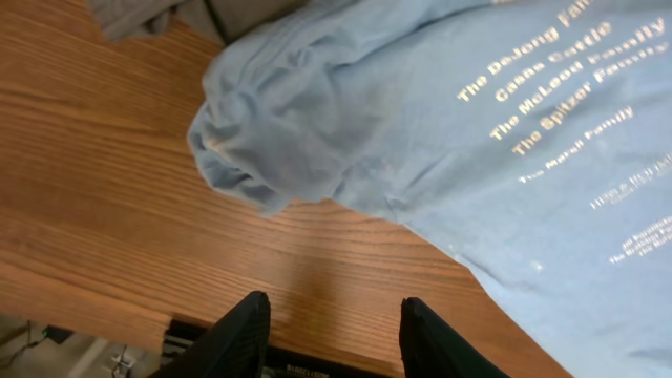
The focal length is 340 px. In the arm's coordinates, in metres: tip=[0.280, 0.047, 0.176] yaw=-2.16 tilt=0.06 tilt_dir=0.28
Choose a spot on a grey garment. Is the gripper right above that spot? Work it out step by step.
Grey garment: at (223, 19)
Going straight down, the gripper lands at: (347, 135)
Gap right in the picture ≈ -0.066 m
Gap up in the picture ≈ 0.079 m
Picture right, in the arm's axes = (cos(yaw), sin(yaw)) = (cos(-2.16), sin(-2.16)) = (-0.556, -0.831)
Picture up, in the arm's axes = (-sin(yaw), cos(yaw)) = (0.831, -0.556)
Move = gap right × picture right + gap up × picture up = -0.066 × (-0.556, -0.831) + 0.079 × (0.831, -0.556) = (0.102, 0.011) m
Target = tip + move = (0.280, 0.047) + (0.102, 0.011) = (0.382, 0.058) m
Length of the move = √(0.102² + 0.011²) = 0.103 m
Lined up (within 0.02 m)? 0.103 ≥ 0.02, so no
